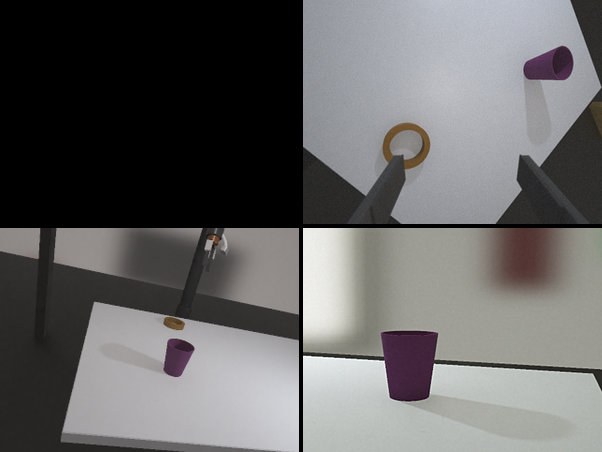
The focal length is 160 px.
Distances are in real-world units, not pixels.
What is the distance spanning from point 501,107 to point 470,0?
0.302 m

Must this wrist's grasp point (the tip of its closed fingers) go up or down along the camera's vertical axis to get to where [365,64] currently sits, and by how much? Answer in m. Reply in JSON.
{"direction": "up", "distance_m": 0.131}

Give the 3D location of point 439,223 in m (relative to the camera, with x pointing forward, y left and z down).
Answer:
(0.418, 0.036, 0.302)

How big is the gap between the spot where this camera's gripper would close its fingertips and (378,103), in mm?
306

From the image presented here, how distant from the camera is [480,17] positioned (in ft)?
1.379

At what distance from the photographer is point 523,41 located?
486mm

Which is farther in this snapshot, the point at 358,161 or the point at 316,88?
the point at 358,161

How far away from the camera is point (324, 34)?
0.968 ft

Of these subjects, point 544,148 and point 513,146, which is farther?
point 544,148

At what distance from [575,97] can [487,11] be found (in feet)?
1.577

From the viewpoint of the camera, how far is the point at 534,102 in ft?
1.719

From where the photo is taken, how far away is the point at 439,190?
411mm

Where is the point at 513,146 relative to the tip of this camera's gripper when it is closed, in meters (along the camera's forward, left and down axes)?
(0.414, -0.194, 0.080)

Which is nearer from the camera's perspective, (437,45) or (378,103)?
(378,103)

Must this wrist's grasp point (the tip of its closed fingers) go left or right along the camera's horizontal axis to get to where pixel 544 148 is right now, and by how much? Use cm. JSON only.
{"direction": "right", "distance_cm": 32.6}

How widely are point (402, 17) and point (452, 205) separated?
1.615ft

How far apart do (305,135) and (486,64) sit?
17.34 inches

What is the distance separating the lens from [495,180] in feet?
1.587

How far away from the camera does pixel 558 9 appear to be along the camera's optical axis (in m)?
0.535

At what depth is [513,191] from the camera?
515 millimetres

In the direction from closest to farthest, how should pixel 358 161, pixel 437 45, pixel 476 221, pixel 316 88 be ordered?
pixel 316 88 → pixel 358 161 → pixel 437 45 → pixel 476 221

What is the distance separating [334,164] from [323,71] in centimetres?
18.5

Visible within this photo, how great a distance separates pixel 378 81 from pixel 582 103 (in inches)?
29.61

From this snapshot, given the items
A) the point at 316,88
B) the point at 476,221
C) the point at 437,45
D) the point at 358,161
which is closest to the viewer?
the point at 316,88

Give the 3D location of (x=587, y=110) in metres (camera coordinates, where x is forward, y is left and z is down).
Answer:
(1.843, -1.607, -0.014)

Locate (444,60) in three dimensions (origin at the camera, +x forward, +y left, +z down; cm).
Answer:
(39.0, 2.1, -12.9)

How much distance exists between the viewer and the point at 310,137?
0.978 ft
